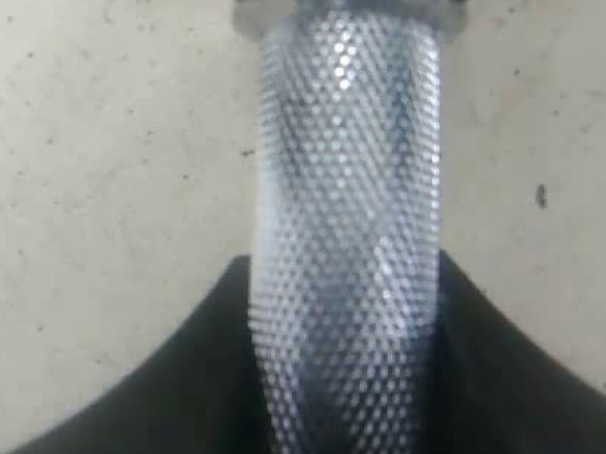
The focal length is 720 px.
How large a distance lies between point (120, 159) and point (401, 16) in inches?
3.53

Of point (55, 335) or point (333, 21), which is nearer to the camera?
point (333, 21)

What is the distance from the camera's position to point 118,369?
0.161 meters

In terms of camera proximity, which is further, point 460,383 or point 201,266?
point 201,266

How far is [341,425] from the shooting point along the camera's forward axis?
0.320 feet

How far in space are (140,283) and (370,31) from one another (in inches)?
3.48

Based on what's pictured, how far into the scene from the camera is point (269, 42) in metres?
0.101

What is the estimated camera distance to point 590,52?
0.149 meters

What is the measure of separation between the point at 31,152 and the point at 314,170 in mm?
99

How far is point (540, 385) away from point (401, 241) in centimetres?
2.6

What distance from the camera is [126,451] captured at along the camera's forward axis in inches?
2.74

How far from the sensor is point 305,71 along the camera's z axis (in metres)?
0.097

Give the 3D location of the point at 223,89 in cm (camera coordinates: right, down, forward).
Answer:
(-1.8, -3.1, 16.2)

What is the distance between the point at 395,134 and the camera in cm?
9.7

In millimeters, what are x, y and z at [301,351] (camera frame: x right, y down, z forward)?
(0, 16, 98)

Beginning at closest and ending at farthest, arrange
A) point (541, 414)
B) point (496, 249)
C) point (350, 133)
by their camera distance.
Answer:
point (541, 414) → point (350, 133) → point (496, 249)

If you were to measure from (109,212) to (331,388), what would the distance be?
0.086m

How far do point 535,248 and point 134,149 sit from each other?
9.0 cm

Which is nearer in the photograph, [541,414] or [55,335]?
[541,414]

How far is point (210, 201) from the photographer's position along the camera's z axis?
15.9 centimetres

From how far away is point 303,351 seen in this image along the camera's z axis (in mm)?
98

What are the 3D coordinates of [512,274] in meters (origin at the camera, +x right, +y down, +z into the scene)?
(0.043, 0.010, 0.148)

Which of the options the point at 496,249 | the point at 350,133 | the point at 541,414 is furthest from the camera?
the point at 496,249
